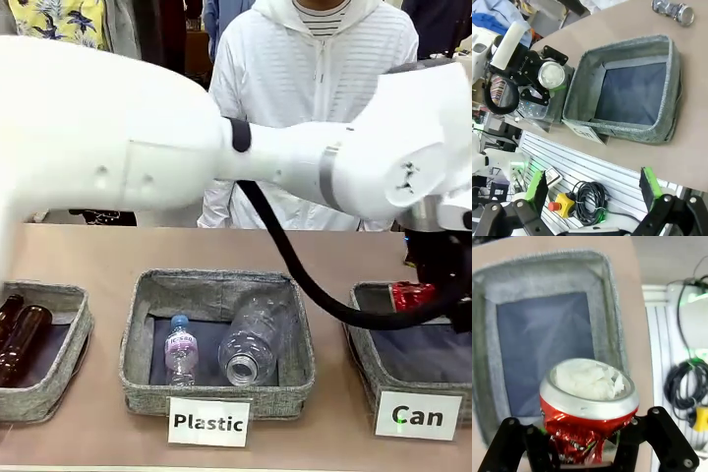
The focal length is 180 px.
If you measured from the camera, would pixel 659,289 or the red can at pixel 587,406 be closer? The red can at pixel 587,406 is in front.
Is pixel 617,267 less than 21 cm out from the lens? no
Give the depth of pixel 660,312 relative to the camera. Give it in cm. Roughly 46.0 cm.
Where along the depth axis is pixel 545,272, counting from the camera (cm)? 27.0 cm, roughly.
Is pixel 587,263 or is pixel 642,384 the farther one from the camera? Pixel 642,384, by depth.
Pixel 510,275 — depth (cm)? 25.8 cm or so.
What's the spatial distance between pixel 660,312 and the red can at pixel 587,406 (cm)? The distance is about 43.9 cm.
